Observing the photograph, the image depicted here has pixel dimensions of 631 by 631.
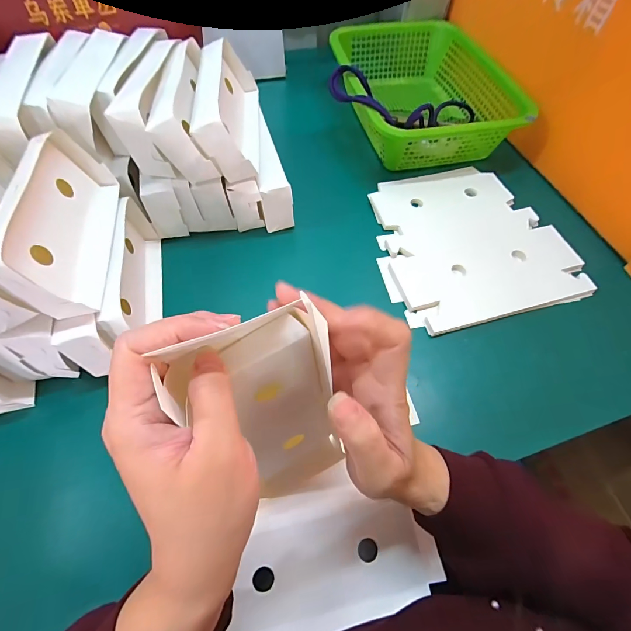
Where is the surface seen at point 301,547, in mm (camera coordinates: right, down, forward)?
(-12, 208, 308)

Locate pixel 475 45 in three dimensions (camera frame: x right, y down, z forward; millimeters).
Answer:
(298, -504, 640)

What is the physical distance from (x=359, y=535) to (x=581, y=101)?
65.5 cm

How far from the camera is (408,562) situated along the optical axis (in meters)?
0.303

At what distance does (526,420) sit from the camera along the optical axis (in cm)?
39.7

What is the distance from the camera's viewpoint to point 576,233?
1.648 feet

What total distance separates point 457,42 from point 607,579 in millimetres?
841

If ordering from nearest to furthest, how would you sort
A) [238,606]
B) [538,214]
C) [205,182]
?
[238,606], [205,182], [538,214]

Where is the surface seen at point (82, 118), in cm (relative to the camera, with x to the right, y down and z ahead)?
(-25.5, -21.5, 37.4)

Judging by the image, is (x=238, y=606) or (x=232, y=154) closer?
(x=238, y=606)

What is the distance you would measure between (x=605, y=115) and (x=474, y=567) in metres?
0.582

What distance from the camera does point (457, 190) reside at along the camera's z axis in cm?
54.7

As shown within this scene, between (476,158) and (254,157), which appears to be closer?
(254,157)

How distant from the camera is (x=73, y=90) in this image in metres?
0.371

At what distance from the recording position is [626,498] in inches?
28.71

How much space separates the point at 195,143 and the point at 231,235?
146 millimetres

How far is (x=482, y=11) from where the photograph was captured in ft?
2.091

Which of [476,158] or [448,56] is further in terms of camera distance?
[448,56]

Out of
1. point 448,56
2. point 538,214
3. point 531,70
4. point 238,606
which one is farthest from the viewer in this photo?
point 448,56

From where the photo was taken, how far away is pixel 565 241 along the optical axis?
0.492m

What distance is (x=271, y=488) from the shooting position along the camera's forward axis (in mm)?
326

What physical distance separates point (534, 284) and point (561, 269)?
0.042 meters
